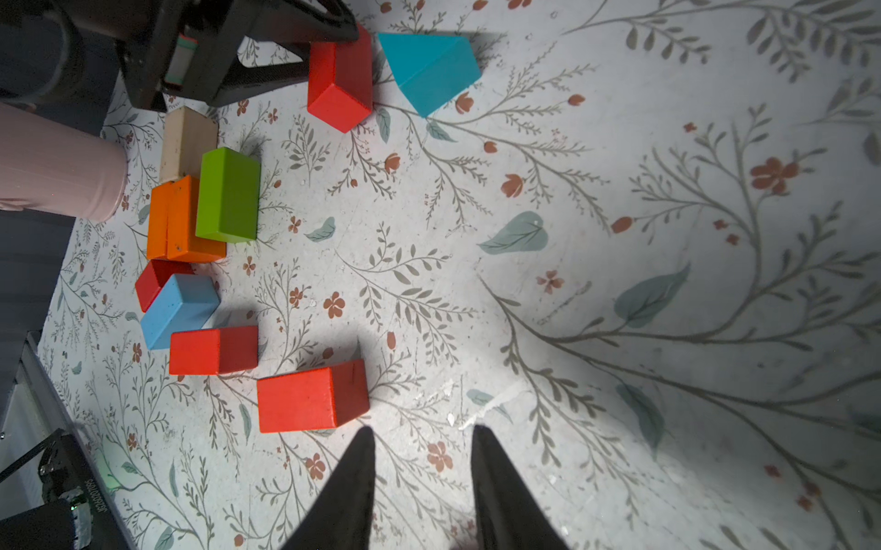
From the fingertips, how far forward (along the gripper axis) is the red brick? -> That'd be 0.056 metres.
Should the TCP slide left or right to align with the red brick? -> Looks like left.
